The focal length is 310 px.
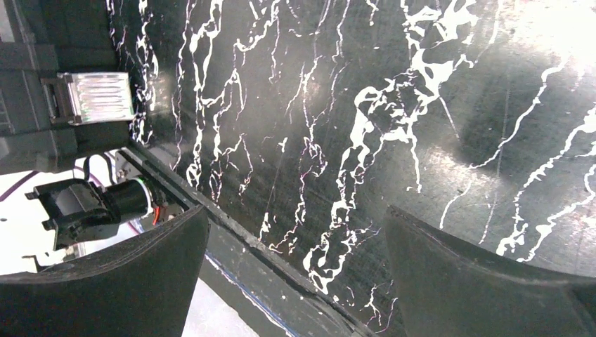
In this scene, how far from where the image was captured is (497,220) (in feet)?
0.686

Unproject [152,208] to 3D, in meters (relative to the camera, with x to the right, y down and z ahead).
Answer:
(-0.234, 0.058, 0.484)

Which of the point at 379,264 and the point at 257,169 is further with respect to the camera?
the point at 257,169

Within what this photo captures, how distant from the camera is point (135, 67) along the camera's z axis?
0.426m

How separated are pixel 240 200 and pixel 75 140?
0.794ft

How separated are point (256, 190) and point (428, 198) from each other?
0.185m

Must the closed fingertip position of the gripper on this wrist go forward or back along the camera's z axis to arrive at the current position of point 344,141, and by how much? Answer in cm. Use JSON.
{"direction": "forward", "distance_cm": 11.4}

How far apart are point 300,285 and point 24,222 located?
0.326m

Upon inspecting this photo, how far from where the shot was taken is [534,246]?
7.88 inches

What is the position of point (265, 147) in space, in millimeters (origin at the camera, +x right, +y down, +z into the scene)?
(-35, -25, 320)

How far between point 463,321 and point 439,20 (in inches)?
7.45

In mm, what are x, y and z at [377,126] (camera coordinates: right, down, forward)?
(63, -36, 242)

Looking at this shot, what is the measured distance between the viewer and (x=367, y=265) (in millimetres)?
285

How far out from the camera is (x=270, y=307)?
0.397 metres

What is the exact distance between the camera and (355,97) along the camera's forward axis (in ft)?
0.807

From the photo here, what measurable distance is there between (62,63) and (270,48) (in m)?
0.295

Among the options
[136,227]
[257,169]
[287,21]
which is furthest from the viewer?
[136,227]

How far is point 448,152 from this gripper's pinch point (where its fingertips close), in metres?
0.132

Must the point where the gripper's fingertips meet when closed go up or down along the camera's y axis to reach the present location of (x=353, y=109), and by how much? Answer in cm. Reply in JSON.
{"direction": "up", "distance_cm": 7.0}

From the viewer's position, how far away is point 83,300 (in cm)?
6.3

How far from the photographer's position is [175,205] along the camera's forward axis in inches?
18.06

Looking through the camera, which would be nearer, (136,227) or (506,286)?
(506,286)

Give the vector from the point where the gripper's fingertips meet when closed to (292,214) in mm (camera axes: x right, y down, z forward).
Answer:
(-5, 26, 175)

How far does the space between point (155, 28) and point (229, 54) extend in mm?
134

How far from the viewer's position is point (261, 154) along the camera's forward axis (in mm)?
327

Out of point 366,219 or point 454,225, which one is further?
point 366,219

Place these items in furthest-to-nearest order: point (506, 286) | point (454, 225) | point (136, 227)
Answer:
point (136, 227)
point (454, 225)
point (506, 286)
